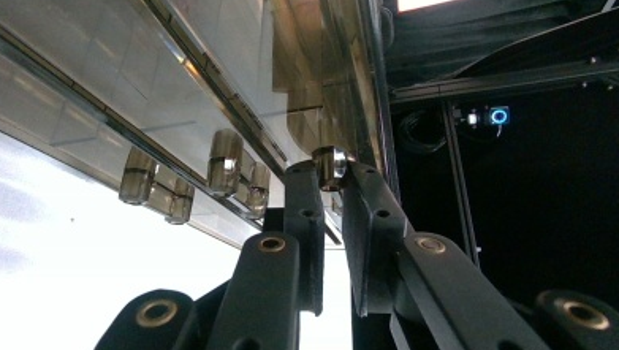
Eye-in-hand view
Which would the camera see as farther away: the spot at <499, 268> or the small metal latch knob at pixel <328, 165>?
A: the small metal latch knob at pixel <328, 165> B: the spot at <499, 268>
=> B
Camera distance of the spot at <363, 194>?
A: 14.2 cm B: 8.7 cm C: 5.3 cm D: 23.3 cm
=> B
What's the additional depth of the spot at <13, 258> compared with the spot at <86, 103>?
A: 23.8 cm B: 2.5 cm C: 11.2 cm D: 5.2 cm
=> B
